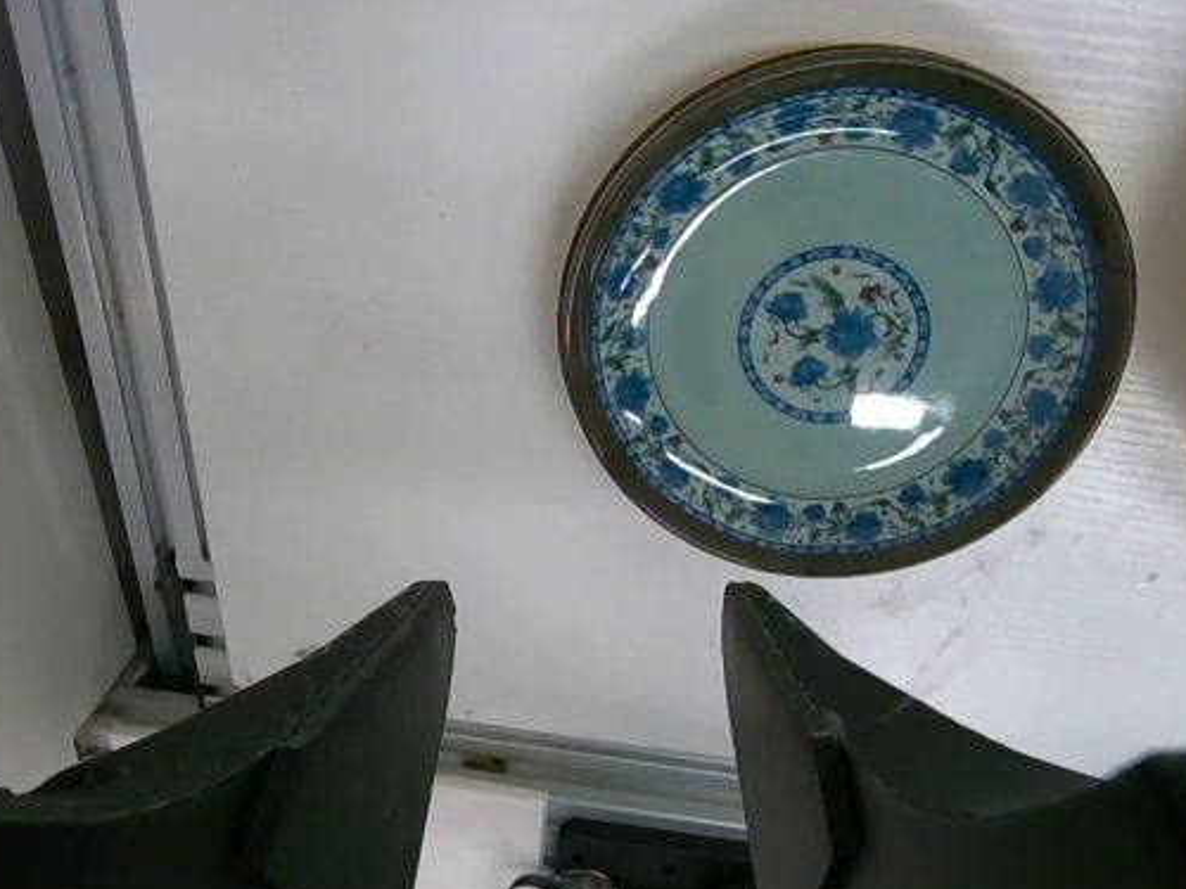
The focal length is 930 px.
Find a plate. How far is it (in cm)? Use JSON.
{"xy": [850, 283], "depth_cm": 25.4}
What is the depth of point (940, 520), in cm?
28.0
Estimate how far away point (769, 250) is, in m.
0.252
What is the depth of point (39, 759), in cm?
38.3
